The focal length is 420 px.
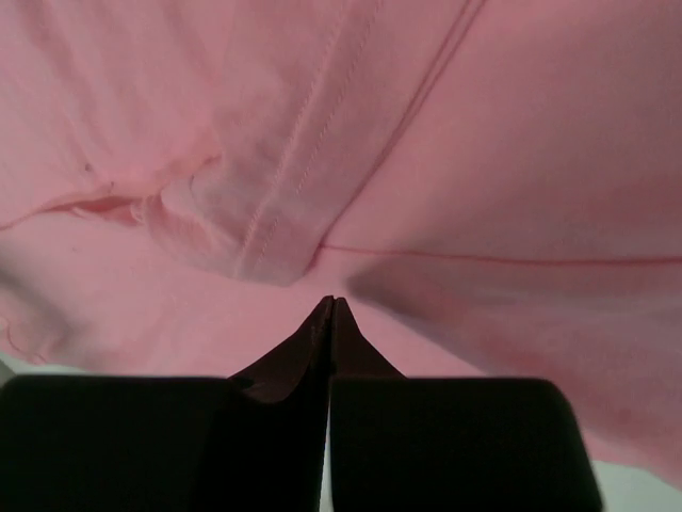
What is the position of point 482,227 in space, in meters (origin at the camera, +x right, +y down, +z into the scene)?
(0.037, -0.007, 0.117)

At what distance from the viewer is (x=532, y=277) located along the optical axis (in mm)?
118

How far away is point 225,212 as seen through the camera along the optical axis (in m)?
0.15

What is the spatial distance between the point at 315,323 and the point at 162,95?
0.327 feet

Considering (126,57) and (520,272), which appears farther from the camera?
(126,57)

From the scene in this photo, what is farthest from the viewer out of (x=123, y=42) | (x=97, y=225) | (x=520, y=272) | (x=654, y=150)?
(x=97, y=225)

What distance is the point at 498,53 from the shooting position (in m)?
0.09

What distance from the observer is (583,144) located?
0.09 meters

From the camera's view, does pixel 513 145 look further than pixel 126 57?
No

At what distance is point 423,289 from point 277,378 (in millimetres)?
70

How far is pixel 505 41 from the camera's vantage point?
90 millimetres

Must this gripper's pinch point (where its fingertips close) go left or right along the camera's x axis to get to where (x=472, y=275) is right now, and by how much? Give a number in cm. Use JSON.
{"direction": "right", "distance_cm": 4.3}

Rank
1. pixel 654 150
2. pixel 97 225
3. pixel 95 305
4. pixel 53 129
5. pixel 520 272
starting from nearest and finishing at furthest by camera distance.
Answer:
1. pixel 654 150
2. pixel 520 272
3. pixel 53 129
4. pixel 97 225
5. pixel 95 305

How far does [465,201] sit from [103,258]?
21.6 centimetres

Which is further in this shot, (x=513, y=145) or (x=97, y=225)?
(x=97, y=225)

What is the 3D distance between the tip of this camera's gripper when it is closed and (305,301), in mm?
28

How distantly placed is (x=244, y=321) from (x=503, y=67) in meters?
0.16

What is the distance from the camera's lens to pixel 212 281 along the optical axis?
0.650ft

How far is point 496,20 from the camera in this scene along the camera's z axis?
0.290 feet

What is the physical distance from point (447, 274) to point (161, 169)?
0.399ft

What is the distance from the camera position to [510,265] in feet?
0.39

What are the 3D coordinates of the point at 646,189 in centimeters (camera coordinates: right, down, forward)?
(6.7, -1.4, 9.4)

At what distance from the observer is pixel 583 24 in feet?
0.27

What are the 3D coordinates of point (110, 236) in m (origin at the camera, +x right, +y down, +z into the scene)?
(-0.128, -0.009, 0.221)

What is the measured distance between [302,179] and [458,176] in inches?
1.91

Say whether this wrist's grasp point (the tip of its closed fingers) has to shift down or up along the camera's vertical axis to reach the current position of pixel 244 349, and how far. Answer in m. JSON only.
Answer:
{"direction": "down", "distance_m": 0.033}

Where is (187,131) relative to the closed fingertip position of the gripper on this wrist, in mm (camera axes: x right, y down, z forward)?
(-54, -63, 3)
